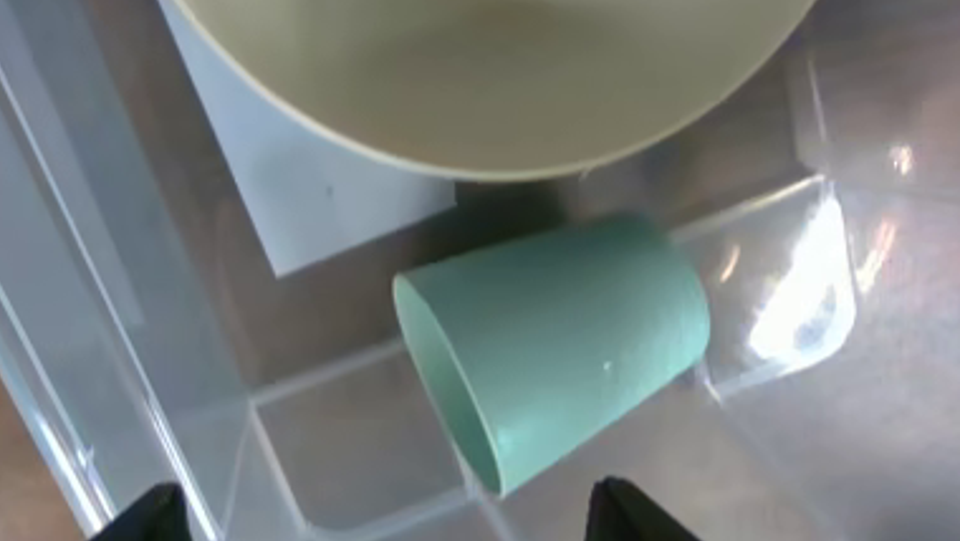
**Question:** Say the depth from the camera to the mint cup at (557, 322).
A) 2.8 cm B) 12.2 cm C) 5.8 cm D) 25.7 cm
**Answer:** D

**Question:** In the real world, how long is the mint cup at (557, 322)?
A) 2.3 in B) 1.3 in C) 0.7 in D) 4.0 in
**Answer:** D

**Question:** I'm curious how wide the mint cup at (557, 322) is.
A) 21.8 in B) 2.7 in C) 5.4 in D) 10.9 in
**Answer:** B

